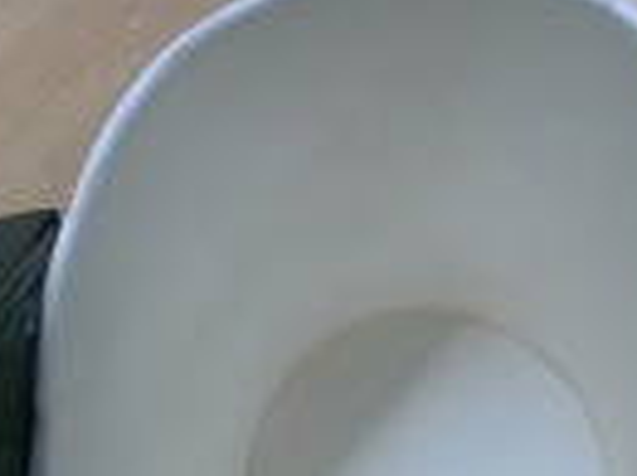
How far does pixel 527,371 lie from the point of view of this shot? 0.134 meters
How far does the paper cup at pixel 430,449 lie from the point of view of this shot? 0.133 meters
How far does pixel 328,75 lie from the point of view of this shot? 0.104 meters
How far does pixel 430,415 lie from the point of view of this shot? 0.135 meters
